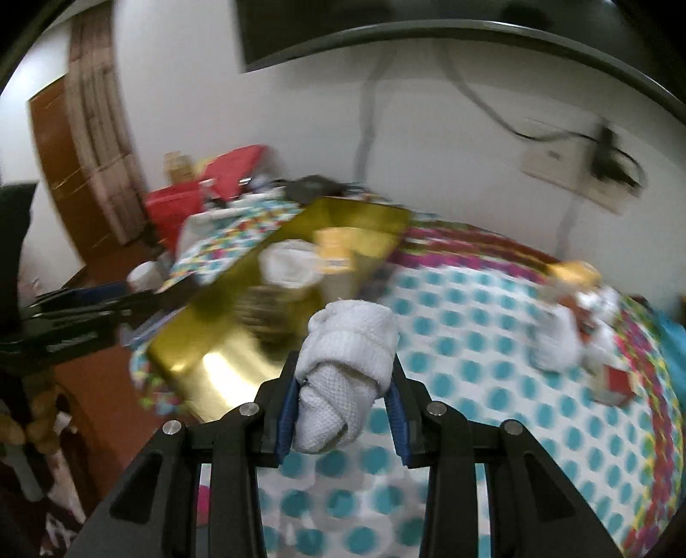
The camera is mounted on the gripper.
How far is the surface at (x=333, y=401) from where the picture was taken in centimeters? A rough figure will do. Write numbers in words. Nine centimetres.
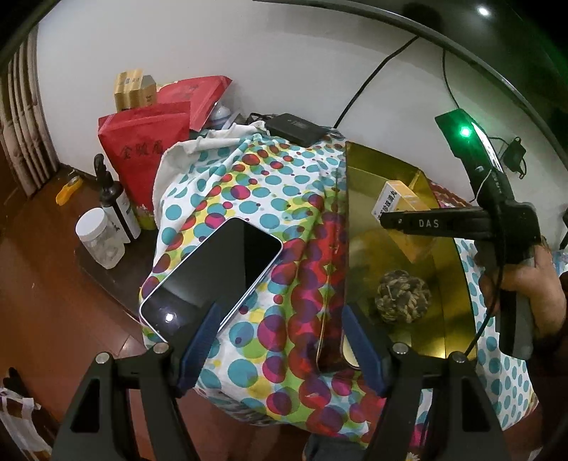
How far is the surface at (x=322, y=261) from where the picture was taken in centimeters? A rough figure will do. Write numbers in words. Twenty-three centimetres.
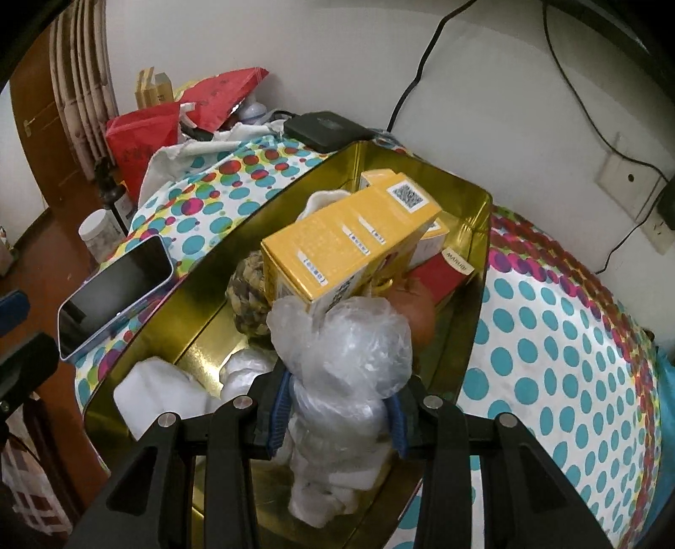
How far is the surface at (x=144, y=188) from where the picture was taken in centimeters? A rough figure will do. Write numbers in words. Twenty-eight centimetres.
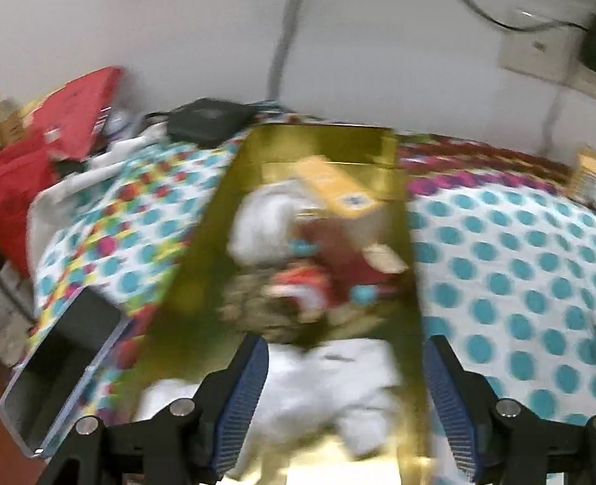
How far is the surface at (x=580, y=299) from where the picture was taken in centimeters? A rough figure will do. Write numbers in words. Twenty-two centimetres.
